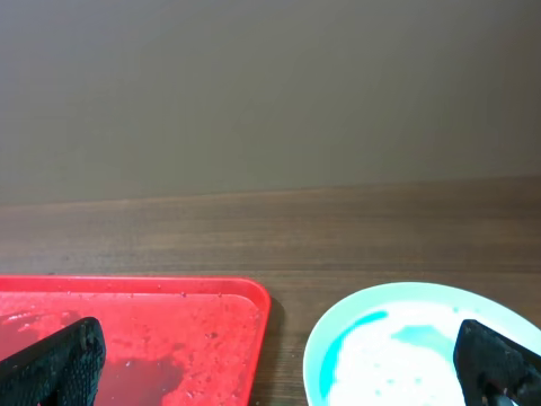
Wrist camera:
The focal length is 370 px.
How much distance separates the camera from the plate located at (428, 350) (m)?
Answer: Approx. 0.289 m
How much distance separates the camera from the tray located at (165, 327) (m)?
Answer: Approx. 0.359 m
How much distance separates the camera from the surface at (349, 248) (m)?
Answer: Approx. 0.447 m
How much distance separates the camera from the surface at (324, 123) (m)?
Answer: Approx. 0.573 m
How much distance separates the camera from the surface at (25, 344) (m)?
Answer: Approx. 0.363 m
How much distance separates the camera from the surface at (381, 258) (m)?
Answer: Approx. 0.420 m
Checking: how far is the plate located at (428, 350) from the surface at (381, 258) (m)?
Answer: Approx. 0.141 m
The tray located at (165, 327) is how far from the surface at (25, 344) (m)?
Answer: Approx. 0.140 m
